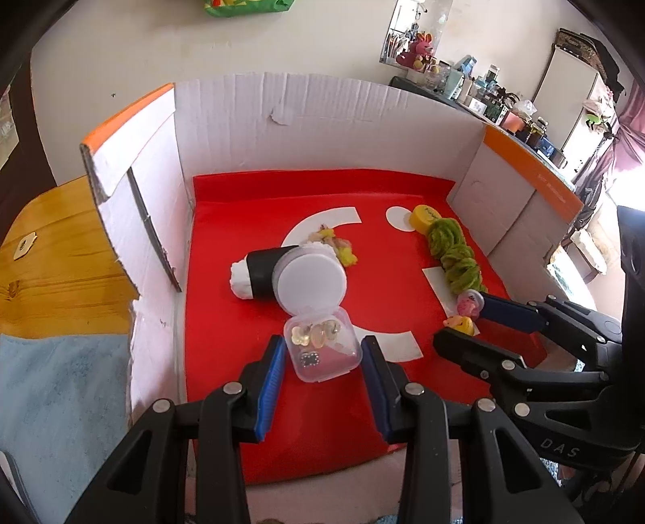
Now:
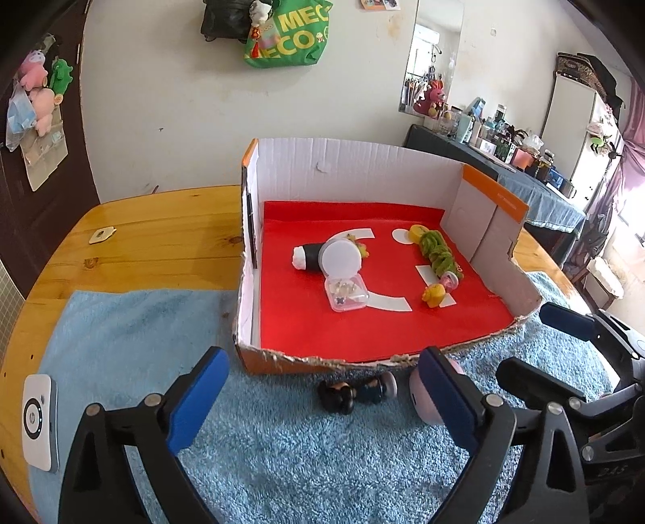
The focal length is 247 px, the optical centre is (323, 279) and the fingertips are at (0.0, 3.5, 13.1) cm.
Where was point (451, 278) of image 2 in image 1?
[475, 300]
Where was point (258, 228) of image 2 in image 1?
[181, 222]
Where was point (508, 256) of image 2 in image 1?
[544, 261]
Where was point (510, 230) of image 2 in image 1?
[552, 228]
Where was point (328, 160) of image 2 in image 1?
[289, 105]
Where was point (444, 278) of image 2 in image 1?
[465, 301]
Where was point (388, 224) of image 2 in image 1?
[379, 200]
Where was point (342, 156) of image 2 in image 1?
[312, 97]
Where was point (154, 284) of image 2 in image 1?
[68, 324]
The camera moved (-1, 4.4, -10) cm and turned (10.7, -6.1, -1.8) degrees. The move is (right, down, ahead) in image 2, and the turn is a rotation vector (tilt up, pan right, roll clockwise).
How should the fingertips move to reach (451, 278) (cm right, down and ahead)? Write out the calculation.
Same point in image 1: (475, 300)
Lens distortion: large, but it mostly cancels out here
Without the rotation = (475, 300) rotated by (-10.7, 6.1, 1.8) degrees = (519, 357)
Disparity in y = 357 - 278 = 79 px
Pixels from centre = 357 - 279 = 78 px
Depth = (focal length * move down - pixels from centre * move ahead) / disparity = (247 * 4.4 - 78 * (-10)) / 79 = (1086.8 - (-780)) / 79 = 1866.8 / 79 = 23.6 cm
Right of the camera ~ 13.5 cm
Down from the camera ~ -0.1 cm
Offset = (right, down, depth) - fingertips = (13.5, -0.1, 23.6) - (0.0, 3.5, 13.1) = (13.5, -3.6, 10.5) cm
Between the fingers? no
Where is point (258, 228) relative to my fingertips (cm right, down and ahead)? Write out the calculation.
Same point in image 1: (181, 222)
Lens distortion: too large to triangulate
Depth ~ 26.2 cm
Right of the camera ~ -7.2 cm
Down from the camera ~ -5.6 cm
Offset = (right, down, depth) - fingertips = (-7.2, -5.6, 26.2) - (0.0, 3.5, 13.1) = (-7.2, -9.1, 13.1) cm
Between the fingers? no
